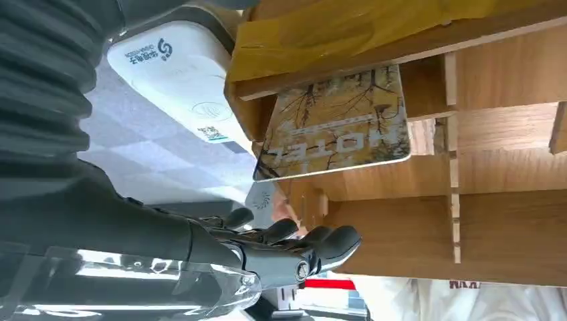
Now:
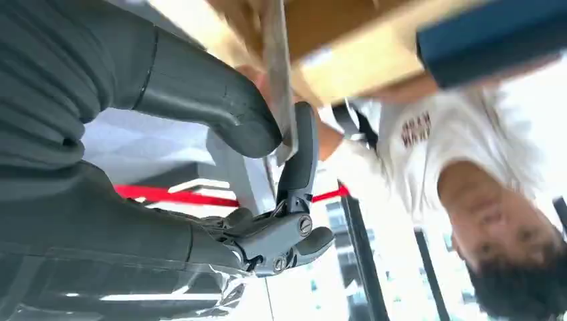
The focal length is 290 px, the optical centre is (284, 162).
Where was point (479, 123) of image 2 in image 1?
[548, 298]
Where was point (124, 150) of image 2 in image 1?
[171, 174]
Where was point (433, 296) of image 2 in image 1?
out of view
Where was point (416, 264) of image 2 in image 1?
out of view
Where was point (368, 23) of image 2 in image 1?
[441, 255]
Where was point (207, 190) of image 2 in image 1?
hidden
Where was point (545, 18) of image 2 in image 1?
out of view
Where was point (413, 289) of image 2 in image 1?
out of view
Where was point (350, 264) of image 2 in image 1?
out of view
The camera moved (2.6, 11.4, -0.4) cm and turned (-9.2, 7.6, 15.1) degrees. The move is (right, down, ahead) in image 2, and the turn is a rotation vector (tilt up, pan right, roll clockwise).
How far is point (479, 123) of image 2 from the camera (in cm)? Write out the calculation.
In image 1: (548, 298)
Lens distortion: small
With the camera's turn undone = (548, 298) rotated by (9.2, -7.6, -15.1) degrees = (493, 177)
Disparity in y = 177 - 123 = 54 px
Pixels from centre = 177 - 162 = 15 px
Depth = (focal length * move down - pixels from centre * move ahead) / disparity = (290 * 11.4 - 15 * (-0.4)) / 54 = (3306 - (-6)) / 54 = 3312 / 54 = 61.3 cm
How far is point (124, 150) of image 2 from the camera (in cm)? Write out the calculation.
In image 1: (171, 174)
Lens distortion: small
With the camera's turn undone = (171, 174) rotated by (9.2, -7.6, -15.1) degrees = (126, 163)
Disparity in y = 163 - 150 = 13 px
Pixels from centre = 163 - 162 = 1 px
Depth = (focal length * move down - pixels from centre * move ahead) / disparity = (290 * 11.4 - 1 * (-0.4)) / 13 = (3306 - (-0.4)) / 13 = 3306.4 / 13 = 254.3 cm
